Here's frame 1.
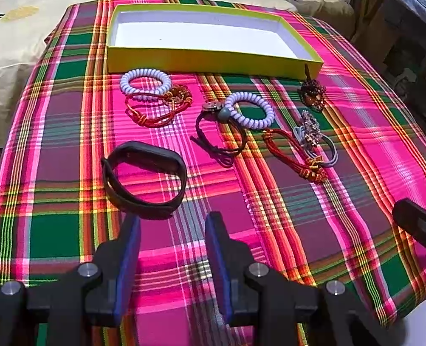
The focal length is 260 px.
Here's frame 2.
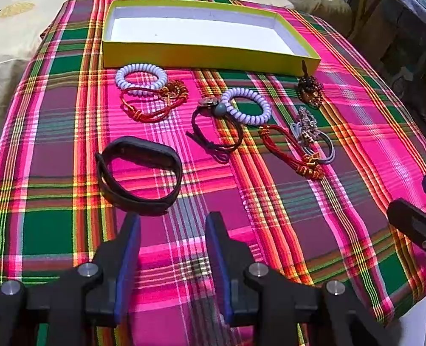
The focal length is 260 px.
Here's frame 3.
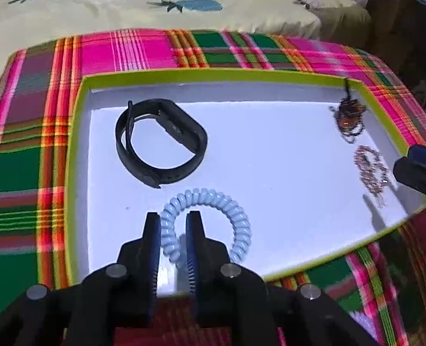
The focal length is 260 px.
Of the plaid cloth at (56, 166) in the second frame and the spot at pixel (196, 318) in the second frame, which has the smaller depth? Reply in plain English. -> The spot at pixel (196, 318) in the second frame sits closer.
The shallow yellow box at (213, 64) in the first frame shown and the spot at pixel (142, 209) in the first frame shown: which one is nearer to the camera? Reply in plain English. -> The spot at pixel (142, 209) in the first frame shown, I think.
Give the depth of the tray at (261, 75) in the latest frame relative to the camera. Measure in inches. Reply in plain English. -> Maybe 8.2 in.
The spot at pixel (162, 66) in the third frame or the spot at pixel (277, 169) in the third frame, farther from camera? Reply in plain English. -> The spot at pixel (162, 66) in the third frame is the farther one.
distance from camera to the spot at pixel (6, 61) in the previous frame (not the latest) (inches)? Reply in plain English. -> 13.6 in.
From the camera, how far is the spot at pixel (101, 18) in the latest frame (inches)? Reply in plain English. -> Depth: 15.7 in.
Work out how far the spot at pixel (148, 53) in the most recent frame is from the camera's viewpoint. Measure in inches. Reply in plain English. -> Looks like 9.4 in.
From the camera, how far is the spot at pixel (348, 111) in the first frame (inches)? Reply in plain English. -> 12.3 in, roughly.
